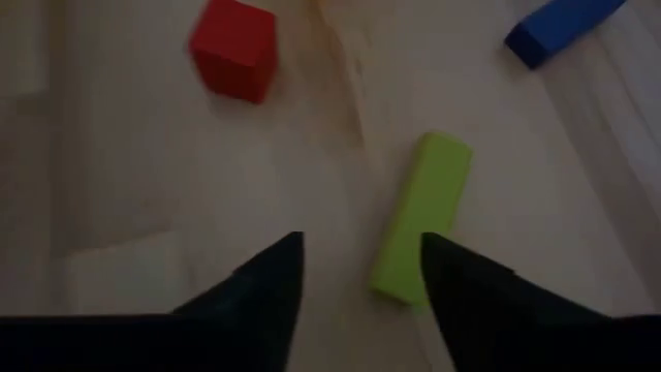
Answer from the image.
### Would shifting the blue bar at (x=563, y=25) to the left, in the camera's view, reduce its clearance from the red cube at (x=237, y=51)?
Yes

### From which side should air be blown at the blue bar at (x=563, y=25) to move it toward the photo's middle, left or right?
Right

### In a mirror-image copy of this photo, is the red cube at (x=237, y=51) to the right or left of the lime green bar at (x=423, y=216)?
Right

